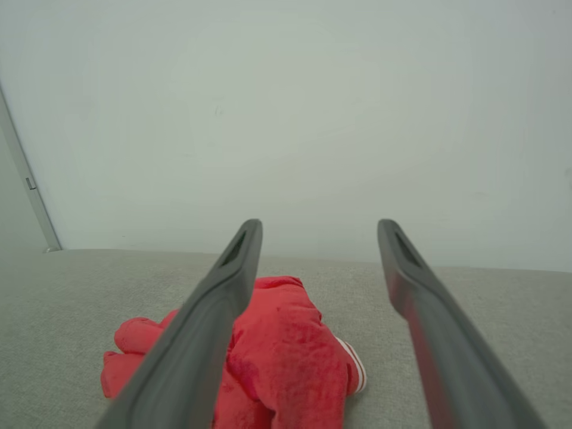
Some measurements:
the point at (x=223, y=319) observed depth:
7.9 centimetres.
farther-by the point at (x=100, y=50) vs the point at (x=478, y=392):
62.9 centimetres.
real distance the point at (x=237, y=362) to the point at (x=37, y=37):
92.6 centimetres.
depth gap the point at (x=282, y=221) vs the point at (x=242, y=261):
59.5 centimetres.
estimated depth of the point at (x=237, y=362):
20.0 centimetres.
